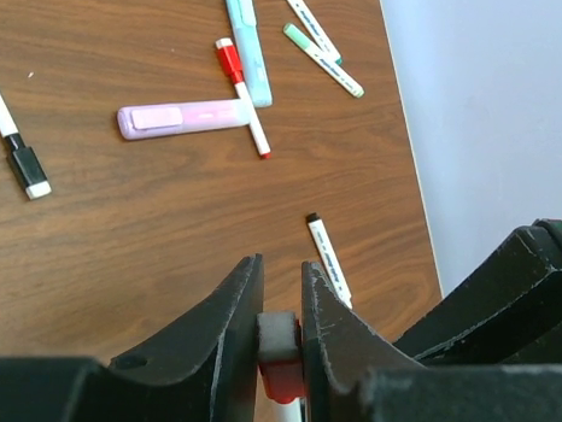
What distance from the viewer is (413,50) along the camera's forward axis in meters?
0.653

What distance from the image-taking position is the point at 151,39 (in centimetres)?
37.3

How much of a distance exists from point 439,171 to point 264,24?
333mm

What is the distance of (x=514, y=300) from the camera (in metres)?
0.155

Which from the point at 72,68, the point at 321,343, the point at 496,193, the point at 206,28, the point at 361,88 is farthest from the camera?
the point at 496,193

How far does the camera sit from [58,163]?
314 mm

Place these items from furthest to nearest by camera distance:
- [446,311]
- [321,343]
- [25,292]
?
1. [25,292]
2. [446,311]
3. [321,343]

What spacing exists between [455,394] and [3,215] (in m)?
0.313

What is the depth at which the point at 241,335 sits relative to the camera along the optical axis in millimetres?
96

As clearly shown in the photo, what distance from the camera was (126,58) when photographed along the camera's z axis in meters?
0.356

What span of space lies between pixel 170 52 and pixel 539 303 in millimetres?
331

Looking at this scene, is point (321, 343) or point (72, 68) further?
point (72, 68)

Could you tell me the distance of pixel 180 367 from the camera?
7.3cm

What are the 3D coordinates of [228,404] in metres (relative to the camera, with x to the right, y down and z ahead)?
(-0.009, 0.032, 0.079)

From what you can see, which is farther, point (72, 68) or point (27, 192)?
point (72, 68)

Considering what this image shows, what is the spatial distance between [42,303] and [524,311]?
0.885 ft

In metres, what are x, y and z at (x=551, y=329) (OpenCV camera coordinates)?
(0.084, 0.037, 0.141)

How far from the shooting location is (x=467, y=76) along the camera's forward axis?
603mm

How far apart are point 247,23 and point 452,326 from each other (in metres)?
0.344

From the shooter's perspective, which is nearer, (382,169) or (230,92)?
(230,92)

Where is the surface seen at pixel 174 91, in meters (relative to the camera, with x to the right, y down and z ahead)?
(-0.086, -0.097, 0.381)

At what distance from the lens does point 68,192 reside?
1.038ft

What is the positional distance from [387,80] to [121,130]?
379mm
